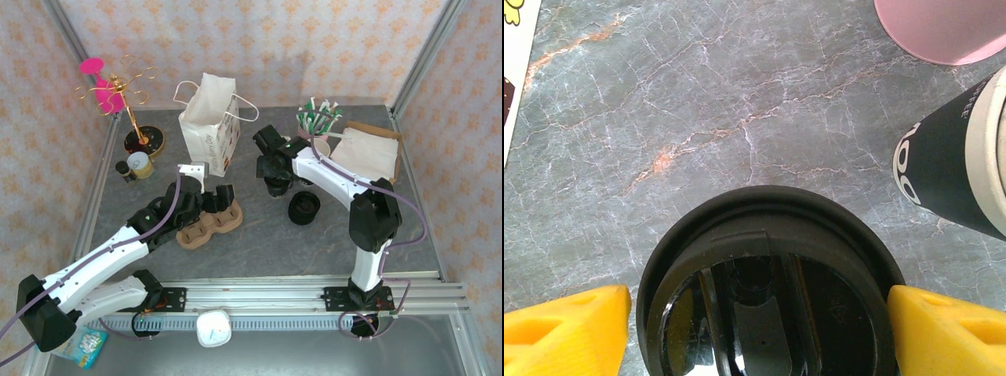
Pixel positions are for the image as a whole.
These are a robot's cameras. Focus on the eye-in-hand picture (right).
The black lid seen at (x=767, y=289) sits 6 mm from the gripper's fingertips.
